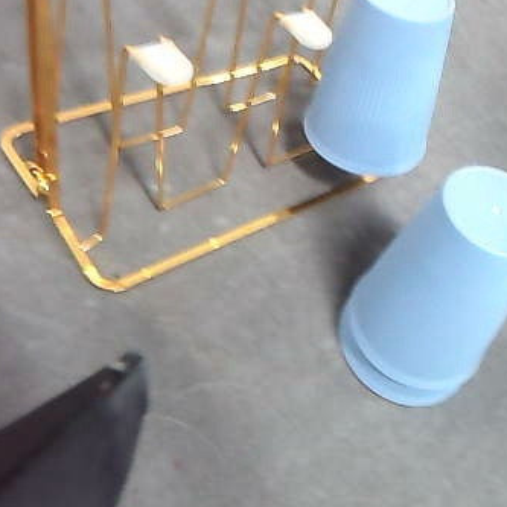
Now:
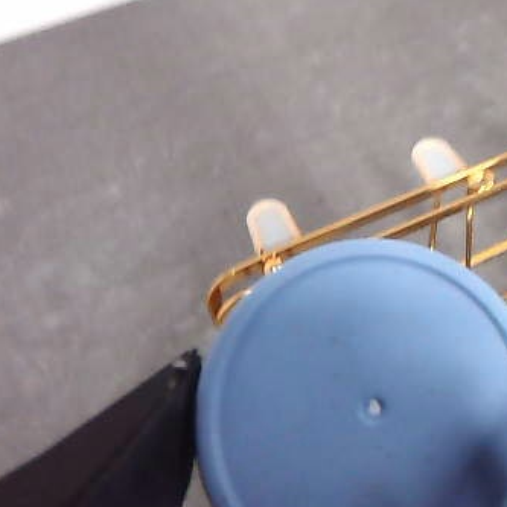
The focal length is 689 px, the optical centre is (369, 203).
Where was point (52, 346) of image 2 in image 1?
out of view
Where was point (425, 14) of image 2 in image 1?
out of view
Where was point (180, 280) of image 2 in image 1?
out of view
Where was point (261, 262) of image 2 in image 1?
out of view
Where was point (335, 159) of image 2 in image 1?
out of view
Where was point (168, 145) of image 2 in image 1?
out of view
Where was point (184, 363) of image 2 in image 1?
on the gripper
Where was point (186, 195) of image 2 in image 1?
out of view
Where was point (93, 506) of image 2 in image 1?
on the gripper
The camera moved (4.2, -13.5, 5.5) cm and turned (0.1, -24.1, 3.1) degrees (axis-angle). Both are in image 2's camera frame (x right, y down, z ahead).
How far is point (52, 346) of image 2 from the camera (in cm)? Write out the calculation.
In image 1: out of view, so can't triangulate
Depth ≈ 43.6 cm
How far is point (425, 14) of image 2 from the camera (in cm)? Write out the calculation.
In image 1: out of view, so can't triangulate
Depth ≈ 62.6 cm
